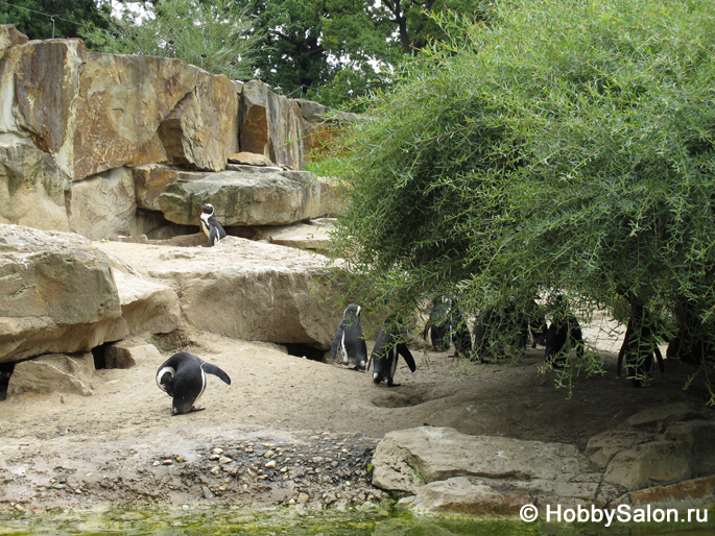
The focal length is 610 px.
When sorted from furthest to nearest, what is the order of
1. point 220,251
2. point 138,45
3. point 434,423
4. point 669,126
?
point 138,45, point 220,251, point 434,423, point 669,126

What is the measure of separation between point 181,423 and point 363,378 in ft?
8.36

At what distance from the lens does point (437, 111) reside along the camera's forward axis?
152 inches

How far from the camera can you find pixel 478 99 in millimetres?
3881

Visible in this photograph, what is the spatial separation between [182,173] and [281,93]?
15870mm

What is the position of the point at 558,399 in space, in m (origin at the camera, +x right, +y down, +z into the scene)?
(1.61, 1.06, 4.85)

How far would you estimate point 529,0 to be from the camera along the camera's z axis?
4000mm

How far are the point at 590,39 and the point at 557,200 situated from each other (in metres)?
1.15

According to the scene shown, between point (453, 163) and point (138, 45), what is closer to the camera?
point (453, 163)

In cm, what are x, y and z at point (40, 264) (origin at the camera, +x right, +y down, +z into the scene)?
(-265, -3, 507)

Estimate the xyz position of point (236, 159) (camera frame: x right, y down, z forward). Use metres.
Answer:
(-2.89, -2.61, 14.49)

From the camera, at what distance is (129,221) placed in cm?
1269

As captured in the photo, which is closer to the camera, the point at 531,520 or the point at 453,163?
the point at 531,520

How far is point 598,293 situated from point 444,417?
1.73m

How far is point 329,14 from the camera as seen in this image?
27000 mm

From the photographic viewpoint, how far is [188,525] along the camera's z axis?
10.6 feet

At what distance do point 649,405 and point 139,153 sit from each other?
35.5 feet

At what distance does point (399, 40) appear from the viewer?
2450 cm

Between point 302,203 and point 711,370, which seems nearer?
point 711,370

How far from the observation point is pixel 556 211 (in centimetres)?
321

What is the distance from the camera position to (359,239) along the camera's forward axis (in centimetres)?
464

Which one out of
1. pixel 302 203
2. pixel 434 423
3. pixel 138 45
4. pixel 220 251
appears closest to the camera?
pixel 434 423

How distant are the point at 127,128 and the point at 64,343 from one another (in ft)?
25.5
